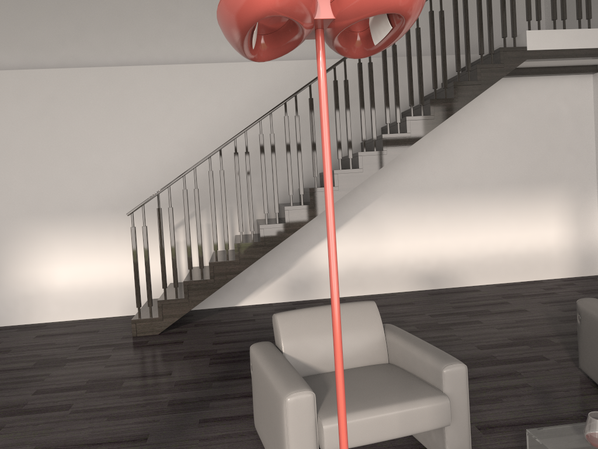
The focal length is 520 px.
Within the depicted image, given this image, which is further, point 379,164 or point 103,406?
point 379,164

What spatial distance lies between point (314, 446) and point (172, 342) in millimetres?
3013

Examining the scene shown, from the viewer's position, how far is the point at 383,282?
664cm

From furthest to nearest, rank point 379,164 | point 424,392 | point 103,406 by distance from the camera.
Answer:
point 379,164 > point 103,406 > point 424,392

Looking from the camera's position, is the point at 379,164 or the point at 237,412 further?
the point at 379,164

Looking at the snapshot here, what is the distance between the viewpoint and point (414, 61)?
6.60m

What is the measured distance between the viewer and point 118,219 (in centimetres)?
624

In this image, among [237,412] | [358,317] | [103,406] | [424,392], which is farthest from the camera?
[103,406]

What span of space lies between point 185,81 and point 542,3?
551cm

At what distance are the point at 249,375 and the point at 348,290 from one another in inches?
109

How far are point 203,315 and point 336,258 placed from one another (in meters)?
5.39

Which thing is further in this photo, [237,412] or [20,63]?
[20,63]

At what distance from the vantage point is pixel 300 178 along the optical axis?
548 cm

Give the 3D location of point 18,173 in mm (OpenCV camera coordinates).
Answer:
(-3301, -366, 6100)

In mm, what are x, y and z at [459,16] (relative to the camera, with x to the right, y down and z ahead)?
(2379, -2784, 7680)

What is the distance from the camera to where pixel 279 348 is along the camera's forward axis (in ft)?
9.71

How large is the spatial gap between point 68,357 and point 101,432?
5.91 ft

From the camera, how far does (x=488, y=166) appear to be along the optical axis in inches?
266

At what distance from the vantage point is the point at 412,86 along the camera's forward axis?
18.3ft

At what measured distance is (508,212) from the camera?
6.80 metres

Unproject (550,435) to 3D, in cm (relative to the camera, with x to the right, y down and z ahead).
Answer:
(105, 96, 215)

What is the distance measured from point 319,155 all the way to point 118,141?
2.45 metres

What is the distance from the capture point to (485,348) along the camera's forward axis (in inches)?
170
